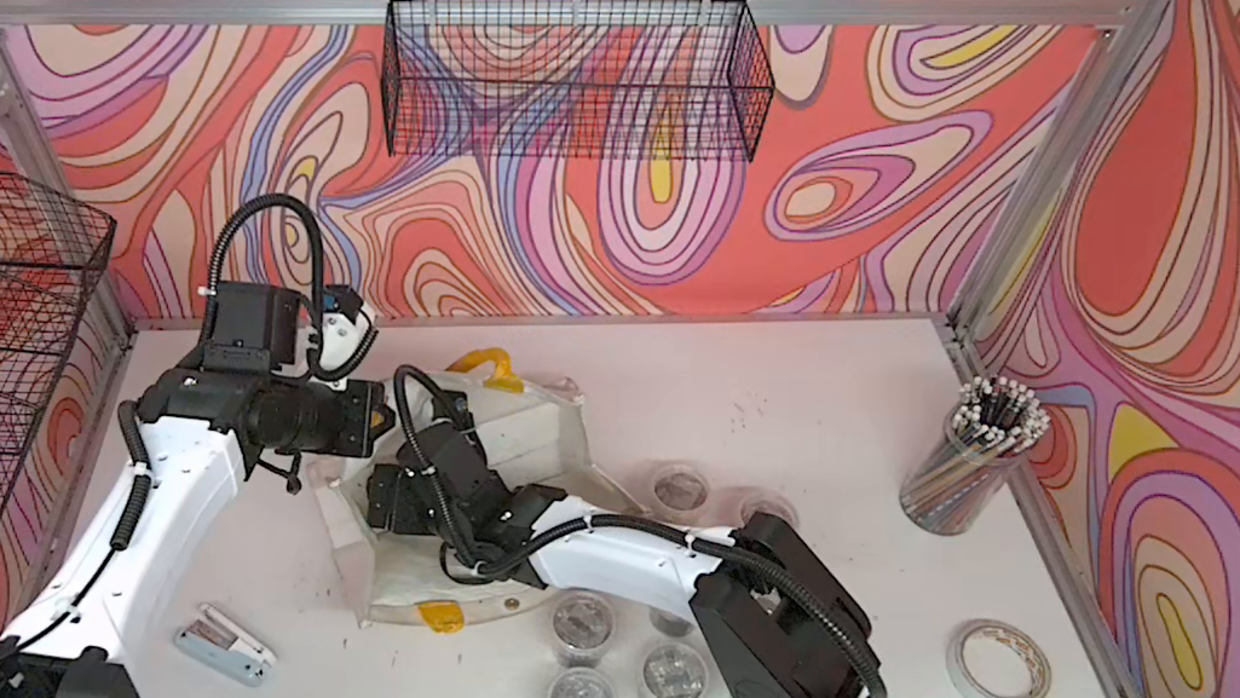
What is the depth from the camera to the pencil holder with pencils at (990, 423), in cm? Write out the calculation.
Real size ≈ 10.3 cm
Opposite edges: (954, 459), (1026, 387)
Size in the image = √((1026 - 954)² + (459 - 387)²) = 102 px
Focal length ≈ 890 px
Distance = focal length · real size / size in the image = 890 · 10.3 / 102 = 89.9 cm
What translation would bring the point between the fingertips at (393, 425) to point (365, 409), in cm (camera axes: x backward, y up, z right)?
10.7, 1.5, -1.0
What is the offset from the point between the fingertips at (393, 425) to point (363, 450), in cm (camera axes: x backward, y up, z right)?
10.9, -1.9, -1.1
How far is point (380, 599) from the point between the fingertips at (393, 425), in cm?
16.4
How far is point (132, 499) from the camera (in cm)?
51.1
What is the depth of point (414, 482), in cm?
77.5
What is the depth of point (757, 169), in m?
1.10
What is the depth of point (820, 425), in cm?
111.6
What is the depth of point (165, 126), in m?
1.03
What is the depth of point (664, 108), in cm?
102.8
